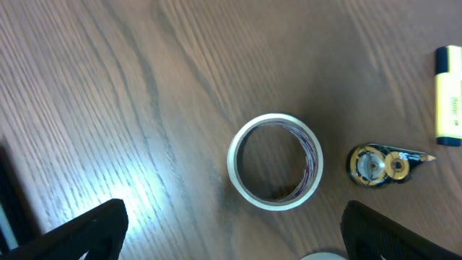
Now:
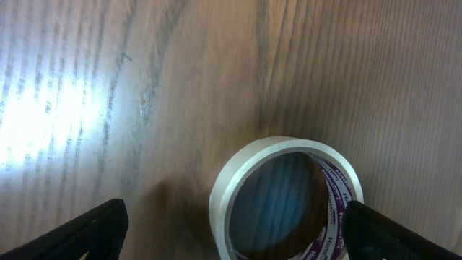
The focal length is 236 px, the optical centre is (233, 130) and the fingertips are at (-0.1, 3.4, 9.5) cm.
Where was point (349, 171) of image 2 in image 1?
[288, 118]
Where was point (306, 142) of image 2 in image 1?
[254, 120]
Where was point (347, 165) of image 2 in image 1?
[284, 116]
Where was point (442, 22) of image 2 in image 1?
out of view
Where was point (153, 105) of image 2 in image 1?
[173, 151]
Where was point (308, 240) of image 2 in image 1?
[301, 169]
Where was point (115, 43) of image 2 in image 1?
[138, 134]
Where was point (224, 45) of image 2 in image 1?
[188, 100]
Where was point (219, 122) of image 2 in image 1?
[209, 138]
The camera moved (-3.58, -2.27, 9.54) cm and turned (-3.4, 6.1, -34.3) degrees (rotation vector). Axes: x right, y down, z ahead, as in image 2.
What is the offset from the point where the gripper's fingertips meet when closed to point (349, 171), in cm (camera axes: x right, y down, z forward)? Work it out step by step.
In image 1: (288, 118)
Lens distortion: small
Corrected for the turn = (288, 118) rotated by (3.4, -6.1, 34.3) degrees = (265, 130)
Shift in x = 265 − 349 = -84 px
Pixels from centre = 265 − 233 = 32 px
Depth = (focal length × move right − pixels from centre × move ahead) / shift = (236 × (-3.58) − 32 × 9.54) / (-84) = (-844.88 − 305.28) / (-84) = -1150.16 / (-84) = 13.7 cm
Right of the camera = (x − centre x) × depth / focal length = (349 − 233) × 13.7 / 236 = 6.7 cm
Down from the camera = (y − centre y) × depth / focal length = (171 − 130) × 13.7 / 236 = 2.4 cm
From the fingertips = (right, down, depth) − fingertips = (6.7, 2.4, 13.7) − (-0.1, 3.4, 9.5) = (6.8, -1.0, 4.2) cm
Is that point where the fingertips would close? no
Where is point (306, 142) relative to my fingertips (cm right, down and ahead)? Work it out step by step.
In image 1: (254, 120)
Lens distortion: small
Corrected for the turn = (254, 120) rotated by (3.4, -6.1, 34.3) degrees = (236, 113)
Shift in x = 236 − 306 = -70 px
Pixels from centre = 236 − 233 = 3 px
Depth = (focal length × move right − pixels from centre × move ahead) / shift = (236 × (-3.58) − 3 × 9.54) / (-70) = (-844.88 − 28.62) / (-70) = -873.5 / (-70) = 12.5 cm
Right of the camera = (x − centre x) × depth / focal length = (306 − 233) × 12.5 / 236 = 3.9 cm
Down from the camera = (y − centre y) × depth / focal length = (142 − 130) × 12.5 / 236 = 0.6 cm
From the fingertips = (right, down, depth) − fingertips = (3.9, 0.6, 12.5) − (-0.1, 3.4, 9.5) = (4.0, -2.8, 3.0) cm
Is that point where the fingertips would close? no
